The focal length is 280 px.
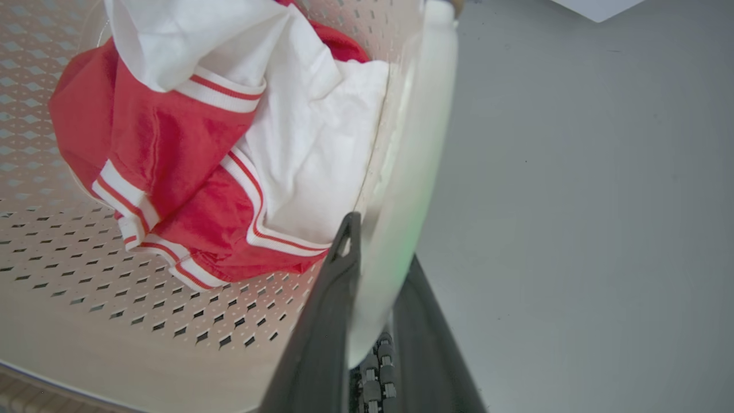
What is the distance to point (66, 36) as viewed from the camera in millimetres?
227

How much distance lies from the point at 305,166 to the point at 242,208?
55 mm

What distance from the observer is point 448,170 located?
40.7 cm

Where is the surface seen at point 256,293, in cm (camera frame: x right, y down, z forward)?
(-8.2, 6.7, 21.4)

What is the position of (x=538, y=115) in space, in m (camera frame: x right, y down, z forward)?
(0.247, -0.129, 0.397)

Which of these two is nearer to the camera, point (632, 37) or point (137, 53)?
point (137, 53)

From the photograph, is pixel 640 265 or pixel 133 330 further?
pixel 640 265

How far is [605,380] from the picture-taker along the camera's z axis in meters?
0.389

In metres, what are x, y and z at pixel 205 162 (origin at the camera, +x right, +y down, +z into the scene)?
(-0.106, -0.028, 0.187)

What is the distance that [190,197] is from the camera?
197mm

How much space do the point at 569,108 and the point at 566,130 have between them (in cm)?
3.1

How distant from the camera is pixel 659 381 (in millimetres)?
383

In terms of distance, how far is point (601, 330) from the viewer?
38.0 centimetres

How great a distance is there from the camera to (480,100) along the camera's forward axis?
397 mm

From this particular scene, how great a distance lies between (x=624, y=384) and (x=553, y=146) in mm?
362

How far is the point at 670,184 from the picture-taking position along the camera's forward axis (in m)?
0.398

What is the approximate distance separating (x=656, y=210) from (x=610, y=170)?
8.8cm

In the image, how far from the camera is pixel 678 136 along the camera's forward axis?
1.279 feet

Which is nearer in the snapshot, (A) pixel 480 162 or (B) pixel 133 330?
(B) pixel 133 330

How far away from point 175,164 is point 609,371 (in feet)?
1.911

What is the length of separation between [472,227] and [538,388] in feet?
0.807
